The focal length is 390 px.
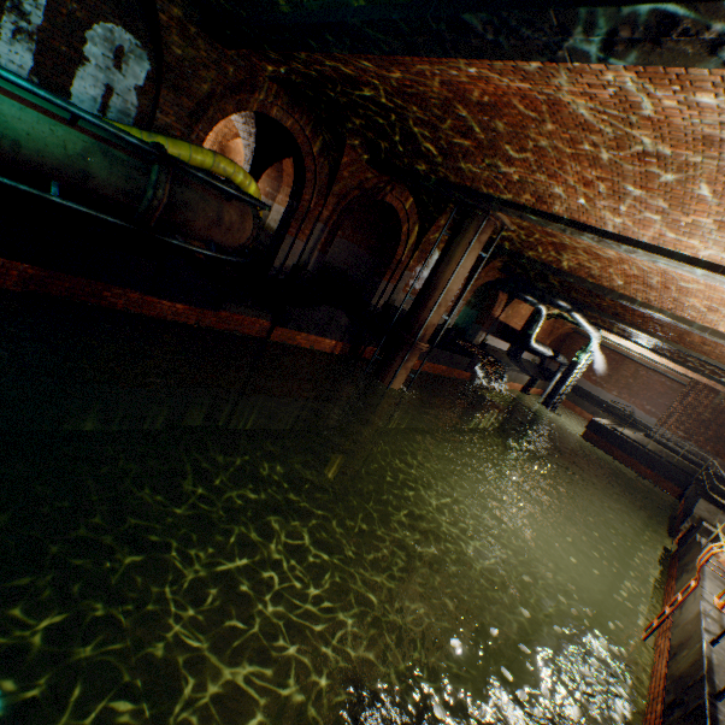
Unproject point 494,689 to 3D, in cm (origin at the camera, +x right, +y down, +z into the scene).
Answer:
(291, 724, 869)

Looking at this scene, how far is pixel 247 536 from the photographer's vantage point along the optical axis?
378 inches

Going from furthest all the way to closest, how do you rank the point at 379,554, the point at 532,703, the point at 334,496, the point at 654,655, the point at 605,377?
the point at 605,377
the point at 334,496
the point at 379,554
the point at 532,703
the point at 654,655

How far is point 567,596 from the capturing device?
13.5 meters

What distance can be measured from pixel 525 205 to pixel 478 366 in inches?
513

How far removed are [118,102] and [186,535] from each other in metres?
9.38

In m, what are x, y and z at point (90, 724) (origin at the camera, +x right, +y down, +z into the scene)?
(-3.81, 5.07, 5.39)

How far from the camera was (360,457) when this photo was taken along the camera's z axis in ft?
42.6

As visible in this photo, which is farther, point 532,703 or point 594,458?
point 594,458

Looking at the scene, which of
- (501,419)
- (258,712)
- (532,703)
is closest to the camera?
(258,712)

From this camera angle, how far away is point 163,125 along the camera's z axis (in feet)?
27.2

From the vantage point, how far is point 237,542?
9.33 metres

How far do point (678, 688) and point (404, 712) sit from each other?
514cm

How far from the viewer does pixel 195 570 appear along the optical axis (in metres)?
8.24

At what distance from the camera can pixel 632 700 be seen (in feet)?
16.8

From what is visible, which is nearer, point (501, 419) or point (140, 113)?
point (140, 113)

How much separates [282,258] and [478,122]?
7.50 m

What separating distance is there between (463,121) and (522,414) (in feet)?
89.0

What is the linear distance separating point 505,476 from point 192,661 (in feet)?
63.0

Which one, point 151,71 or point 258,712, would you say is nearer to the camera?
point 258,712

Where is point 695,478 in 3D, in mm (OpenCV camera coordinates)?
(16552, 5773, 19598)

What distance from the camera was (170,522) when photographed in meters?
8.67

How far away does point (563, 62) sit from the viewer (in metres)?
3.26
